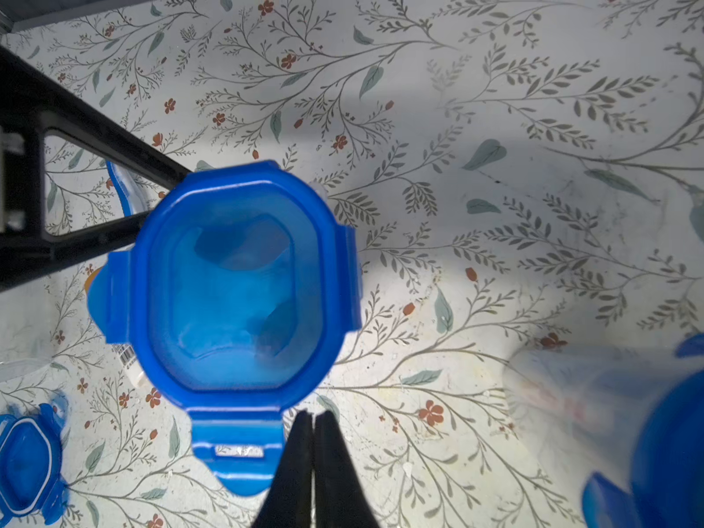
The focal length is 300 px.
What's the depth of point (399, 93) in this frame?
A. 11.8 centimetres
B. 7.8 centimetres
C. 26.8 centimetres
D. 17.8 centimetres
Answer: C
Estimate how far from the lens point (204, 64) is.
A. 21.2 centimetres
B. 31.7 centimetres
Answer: B
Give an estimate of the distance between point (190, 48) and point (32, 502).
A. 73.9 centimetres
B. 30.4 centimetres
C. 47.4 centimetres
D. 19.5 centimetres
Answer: C
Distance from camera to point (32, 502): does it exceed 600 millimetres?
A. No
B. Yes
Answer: A
